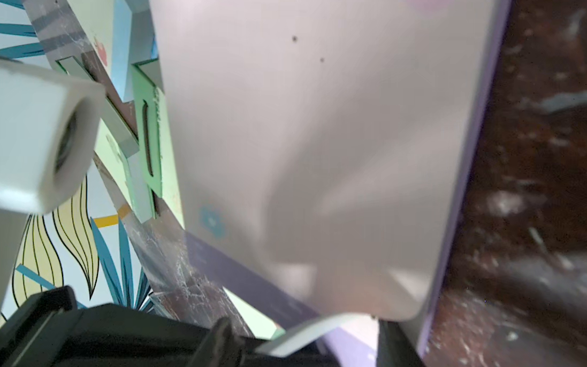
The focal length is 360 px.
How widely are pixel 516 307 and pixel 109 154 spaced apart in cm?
34.5

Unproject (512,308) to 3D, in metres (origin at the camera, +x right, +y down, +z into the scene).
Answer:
(0.054, 0.028, 0.092)

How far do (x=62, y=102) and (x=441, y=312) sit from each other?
0.114 metres

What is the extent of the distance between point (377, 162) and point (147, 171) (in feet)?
0.623

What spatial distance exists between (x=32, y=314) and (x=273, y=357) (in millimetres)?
85

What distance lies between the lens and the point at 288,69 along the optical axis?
83 mm

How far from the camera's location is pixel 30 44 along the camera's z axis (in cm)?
54.9

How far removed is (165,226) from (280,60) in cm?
30.4

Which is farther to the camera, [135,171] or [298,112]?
[135,171]

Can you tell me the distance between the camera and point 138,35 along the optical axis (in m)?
0.171

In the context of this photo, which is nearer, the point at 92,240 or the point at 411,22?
the point at 411,22

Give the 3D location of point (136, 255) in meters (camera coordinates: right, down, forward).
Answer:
(-0.252, 0.103, 0.612)

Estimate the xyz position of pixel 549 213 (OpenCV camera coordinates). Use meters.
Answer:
(0.052, 0.005, 0.074)

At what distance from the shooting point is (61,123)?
83mm

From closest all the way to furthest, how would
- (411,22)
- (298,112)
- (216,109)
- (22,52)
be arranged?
1. (411,22)
2. (298,112)
3. (216,109)
4. (22,52)

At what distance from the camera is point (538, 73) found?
0.206 ft

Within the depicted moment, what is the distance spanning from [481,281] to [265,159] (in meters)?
0.064

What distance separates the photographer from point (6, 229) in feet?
0.329

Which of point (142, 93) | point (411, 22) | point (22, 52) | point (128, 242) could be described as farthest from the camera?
point (128, 242)

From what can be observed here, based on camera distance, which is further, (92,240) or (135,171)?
(92,240)

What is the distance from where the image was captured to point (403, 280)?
0.090 metres

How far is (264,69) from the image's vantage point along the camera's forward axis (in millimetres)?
88

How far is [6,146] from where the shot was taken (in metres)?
0.080
